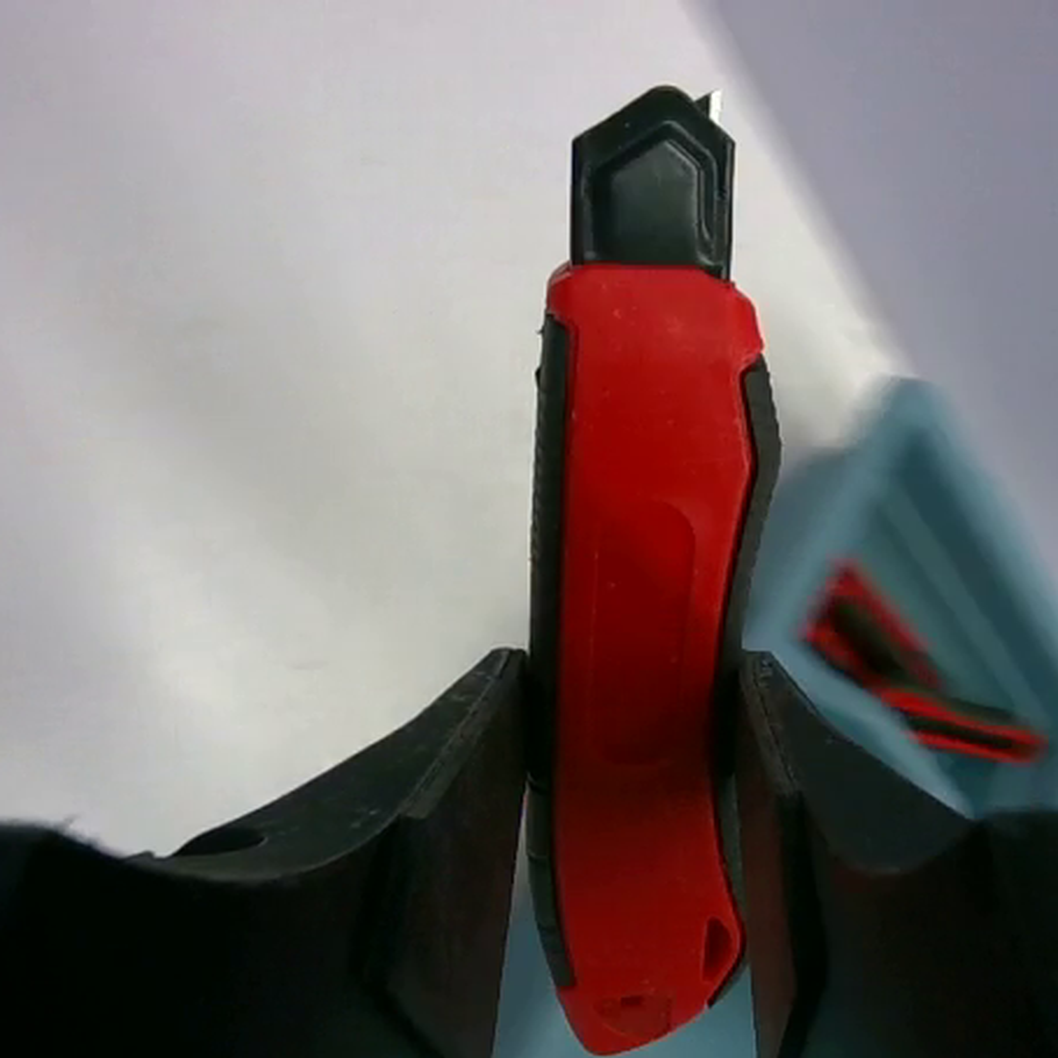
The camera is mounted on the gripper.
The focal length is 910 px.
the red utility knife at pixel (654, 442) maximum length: 6 inches
